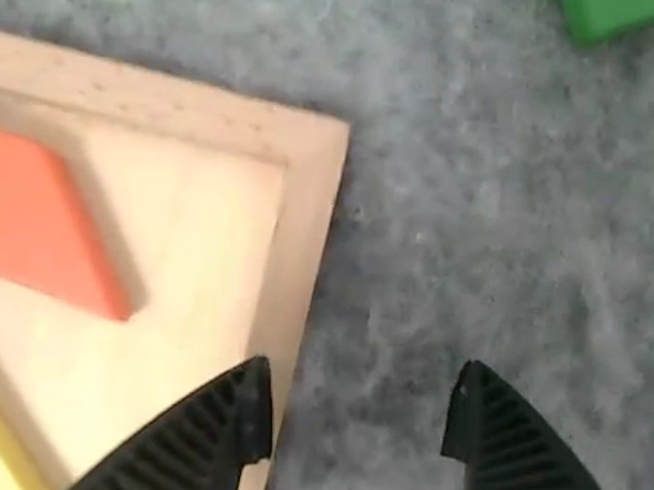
<question>What's the camera's distance to the point at (287,220)?</question>
<answer>5.0 inches</answer>
<question>What's the camera's distance to the point at (389,214)?</question>
<answer>5.3 inches</answer>
<question>What's the camera's distance to the point at (209,430)?</question>
<answer>4.1 inches</answer>
<question>What's the camera's distance to the point at (72,27)?</question>
<answer>5.2 inches</answer>
<question>What's the camera's distance to the point at (256,234)?</question>
<answer>5.1 inches</answer>
<question>What's the camera's distance to the point at (501,97)?</question>
<answer>5.4 inches</answer>
